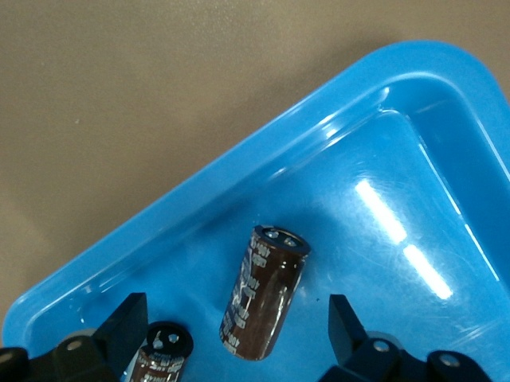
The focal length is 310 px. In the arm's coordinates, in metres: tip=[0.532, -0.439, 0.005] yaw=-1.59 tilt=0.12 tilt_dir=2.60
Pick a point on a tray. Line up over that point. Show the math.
Tray: pixel (239, 171)
Spot straight below the gripper: (238, 311)
Offset right in the picture ≈ 0.006 m
Offset up in the picture ≈ 0.077 m
Picture right, in the arm's axes = (cos(yaw), sin(yaw)) = (cos(-1.59), sin(-1.59)) = (-0.019, -1.000)
Picture up, in the arm's axes = (-sin(yaw), cos(yaw)) = (1.000, -0.019)
Move = offset right × picture right + offset up × picture up = 0.006 × (-0.019, -1.000) + 0.077 × (1.000, -0.019) = (0.077, -0.007) m
Target = tip + move = (0.532, -0.439) + (0.077, -0.007) = (0.609, -0.446) m
Distance to move = √(0.077² + (-0.007)²) = 0.077 m
Already lined up (within 0.02 m)? 0.077 ≥ 0.02, so no
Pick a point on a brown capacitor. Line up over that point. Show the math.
Brown capacitor: pixel (264, 293)
Spot straight below the gripper: (238, 311)
Offset right in the picture ≈ 0.016 m
Offset up in the picture ≈ 0.021 m
Picture right, in the arm's axes = (cos(yaw), sin(yaw)) = (cos(-1.59), sin(-1.59)) = (-0.019, -1.000)
Picture up, in the arm's axes = (-sin(yaw), cos(yaw)) = (1.000, -0.019)
Move = offset right × picture right + offset up × picture up = 0.016 × (-0.019, -1.000) + 0.021 × (1.000, -0.019) = (0.021, -0.016) m
Target = tip + move = (0.532, -0.439) + (0.021, -0.016) = (0.553, -0.455) m
Distance to move = √(0.021² + (-0.016)²) = 0.026 m
Already lined up (within 0.02 m)? 0.026 ≥ 0.02, so no
